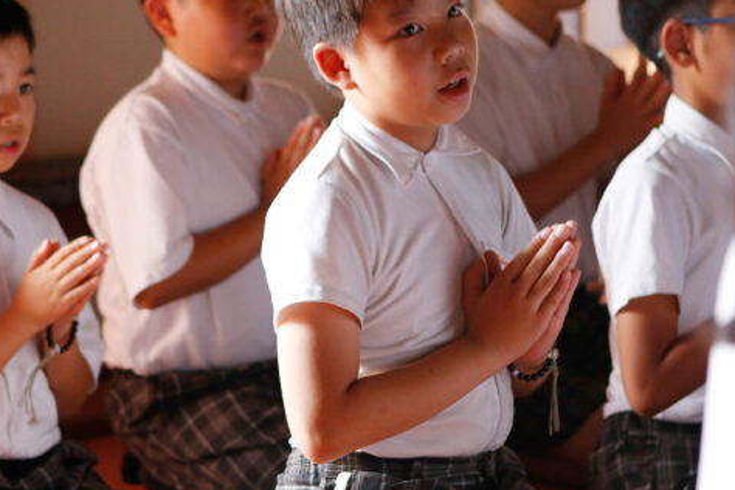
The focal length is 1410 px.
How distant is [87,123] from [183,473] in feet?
4.48

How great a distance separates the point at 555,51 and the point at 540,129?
7.5 inches

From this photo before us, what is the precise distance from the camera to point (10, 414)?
2.03 metres

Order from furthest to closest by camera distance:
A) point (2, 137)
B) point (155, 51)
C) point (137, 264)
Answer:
point (155, 51), point (137, 264), point (2, 137)

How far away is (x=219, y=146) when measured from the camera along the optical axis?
102 inches

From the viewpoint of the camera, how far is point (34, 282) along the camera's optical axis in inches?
76.0

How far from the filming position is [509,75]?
2.83 meters

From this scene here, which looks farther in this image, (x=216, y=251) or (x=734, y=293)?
(x=216, y=251)

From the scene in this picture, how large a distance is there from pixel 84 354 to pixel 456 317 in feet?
2.71

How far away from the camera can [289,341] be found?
145cm

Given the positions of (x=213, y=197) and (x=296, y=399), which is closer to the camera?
(x=296, y=399)

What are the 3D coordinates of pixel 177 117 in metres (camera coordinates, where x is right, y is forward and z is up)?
(-0.35, 2.56, 0.23)

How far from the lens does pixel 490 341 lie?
1.50 metres

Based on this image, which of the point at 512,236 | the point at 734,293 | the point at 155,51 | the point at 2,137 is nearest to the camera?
the point at 734,293

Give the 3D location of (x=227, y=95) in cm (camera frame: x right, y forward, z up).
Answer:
(-26, 263, 28)

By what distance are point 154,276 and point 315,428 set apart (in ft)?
3.45

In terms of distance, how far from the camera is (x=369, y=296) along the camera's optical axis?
155cm

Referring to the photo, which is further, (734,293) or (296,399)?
(296,399)

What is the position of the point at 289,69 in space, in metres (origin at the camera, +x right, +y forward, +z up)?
(-0.22, 3.98, 0.50)

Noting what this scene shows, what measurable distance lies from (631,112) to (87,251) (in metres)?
1.16

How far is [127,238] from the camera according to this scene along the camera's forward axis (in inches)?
97.5

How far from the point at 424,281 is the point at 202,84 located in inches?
45.8

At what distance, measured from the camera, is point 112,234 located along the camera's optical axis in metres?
2.53
